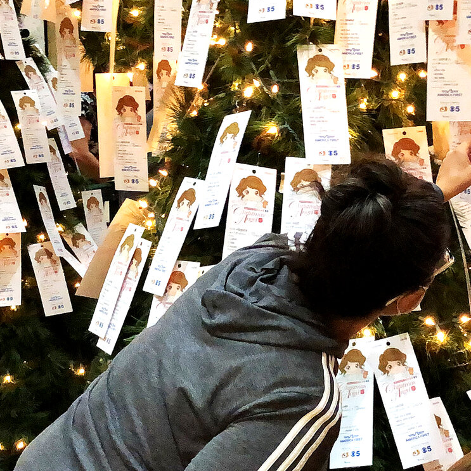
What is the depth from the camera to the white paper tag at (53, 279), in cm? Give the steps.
Edges: (40, 243), (59, 314)
True size across the view ≈ 25.5 cm
Apparent size = sqrt((59 - 40)^2 + (314 - 243)^2) = 73 px
Focal length ≈ 900 px
Distance = focal length * true size / apparent size = 900 * 25.5 / 73 = 314.4 cm
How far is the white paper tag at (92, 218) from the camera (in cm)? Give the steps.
Edges: (90, 190), (99, 245)
True size across the view ≈ 21.2 cm
Apparent size = sqrt((99 - 90)^2 + (245 - 190)^2) = 56 px
Distance = focal length * true size / apparent size = 900 * 21.2 / 56 = 340.7 cm
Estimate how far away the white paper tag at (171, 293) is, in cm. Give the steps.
Edges: (192, 261), (149, 326)
True size across the view ≈ 19.2 cm
Apparent size = sqrt((192 - 149)^2 + (326 - 261)^2) = 78 px
Distance = focal length * true size / apparent size = 900 * 19.2 / 78 = 221.5 cm
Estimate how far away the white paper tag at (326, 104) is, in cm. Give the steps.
Edges: (321, 45), (331, 164)
True size across the view ≈ 26.4 cm
Apparent size = sqrt((331 - 321)^2 + (164 - 45)^2) = 119 px
Distance = focal length * true size / apparent size = 900 * 26.4 / 119 = 199.7 cm
